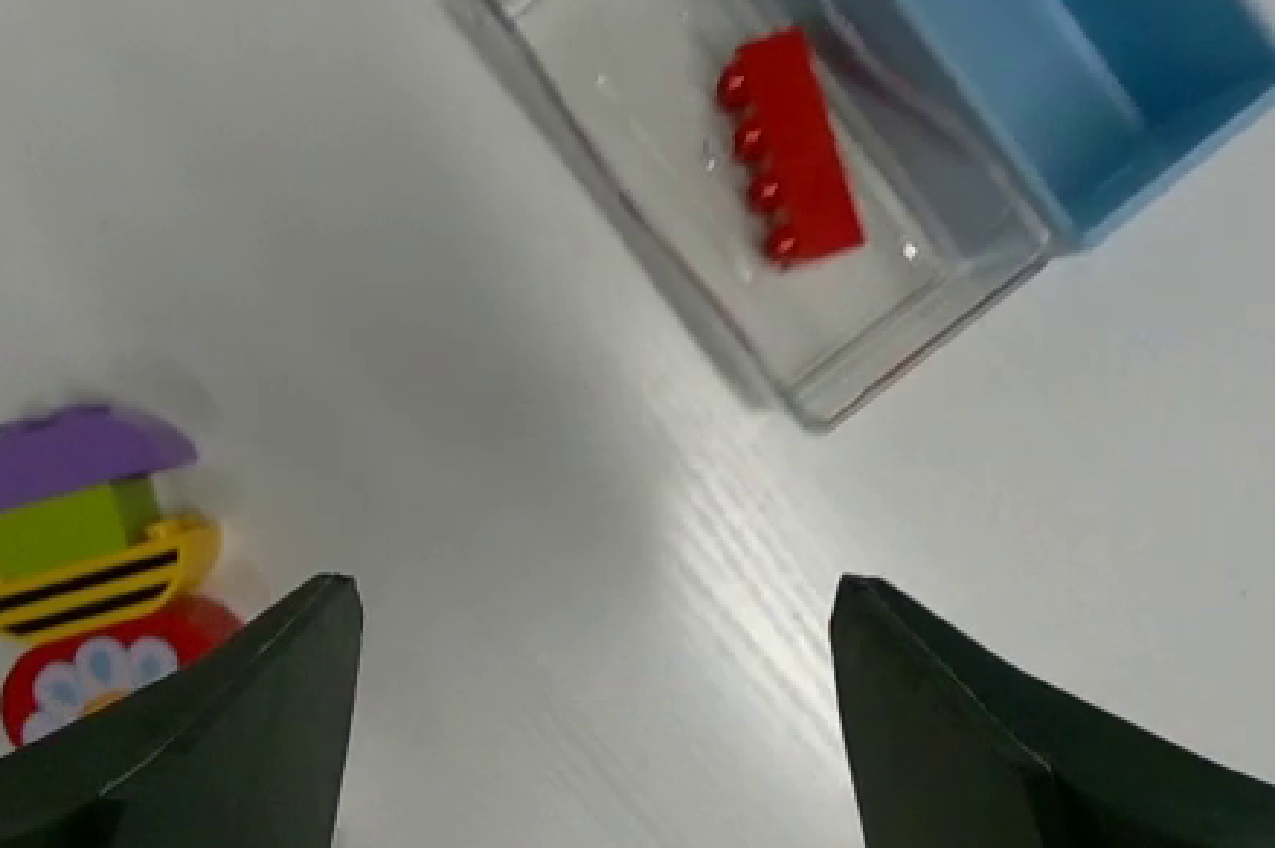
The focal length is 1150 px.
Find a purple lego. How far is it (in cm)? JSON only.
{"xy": [76, 448], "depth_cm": 31.4}
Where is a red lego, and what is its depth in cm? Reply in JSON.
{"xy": [774, 100], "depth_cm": 31.6}
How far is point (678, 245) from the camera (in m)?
0.349
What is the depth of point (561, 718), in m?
0.350
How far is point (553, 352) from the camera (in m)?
0.348
